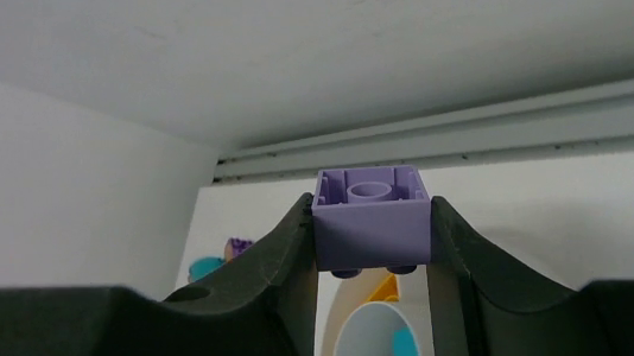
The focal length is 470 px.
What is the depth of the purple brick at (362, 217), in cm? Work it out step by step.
Real span ≈ 3.1 cm
Endpoints: (314, 220), (429, 215)
Apparent span = sqrt((429 - 314)^2 + (220 - 215)^2) = 115 px
Depth = focal length * real span / apparent span = 470 * 3.1 / 115 = 12.7 cm
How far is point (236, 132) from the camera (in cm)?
68.1
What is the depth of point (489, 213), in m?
0.343
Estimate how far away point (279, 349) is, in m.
0.079
